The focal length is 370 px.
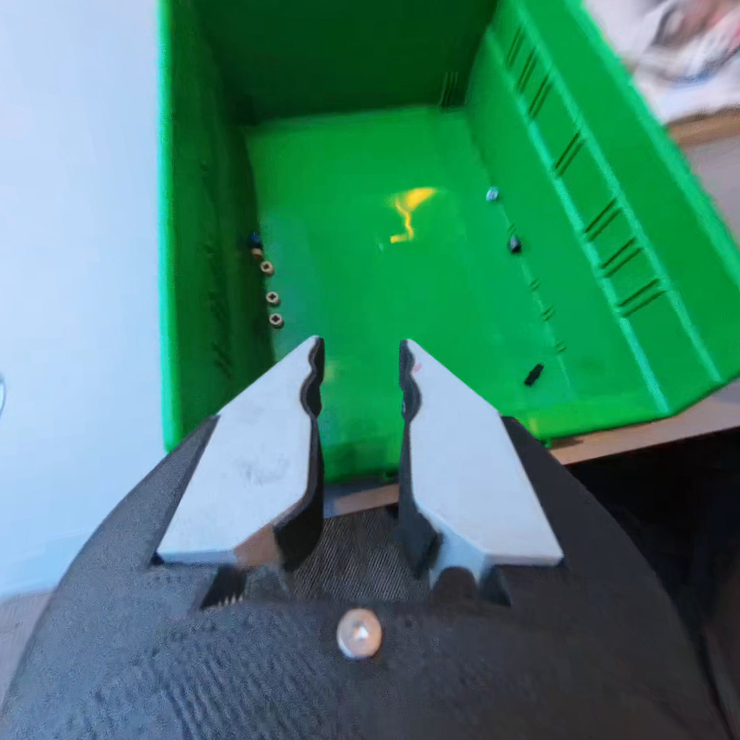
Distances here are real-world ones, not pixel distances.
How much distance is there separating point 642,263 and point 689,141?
23.6 centimetres

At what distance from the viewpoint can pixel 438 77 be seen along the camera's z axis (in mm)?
286

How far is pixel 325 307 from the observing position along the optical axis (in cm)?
23.5

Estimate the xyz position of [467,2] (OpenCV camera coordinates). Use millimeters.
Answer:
(64, -242, 249)

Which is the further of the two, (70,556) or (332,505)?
(332,505)

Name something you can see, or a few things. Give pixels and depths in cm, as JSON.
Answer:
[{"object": "green bin", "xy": [399, 280], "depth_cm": 24.6}]

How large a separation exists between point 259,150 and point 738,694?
495 millimetres

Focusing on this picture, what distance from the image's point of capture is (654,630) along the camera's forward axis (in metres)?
0.05

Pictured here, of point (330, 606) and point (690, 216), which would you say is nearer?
point (330, 606)

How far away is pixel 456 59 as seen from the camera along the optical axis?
0.914 feet

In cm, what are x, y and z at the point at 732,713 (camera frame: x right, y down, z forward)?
(23.4, 22.3, 23.7)

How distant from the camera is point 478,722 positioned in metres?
0.04

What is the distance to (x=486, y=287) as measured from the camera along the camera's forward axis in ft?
0.82

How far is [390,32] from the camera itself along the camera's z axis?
0.26 metres

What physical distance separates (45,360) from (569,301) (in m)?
0.26

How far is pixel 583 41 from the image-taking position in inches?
7.61

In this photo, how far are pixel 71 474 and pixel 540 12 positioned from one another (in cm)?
32.7

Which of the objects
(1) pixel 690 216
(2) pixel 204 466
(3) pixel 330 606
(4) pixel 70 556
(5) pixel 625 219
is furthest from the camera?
(5) pixel 625 219
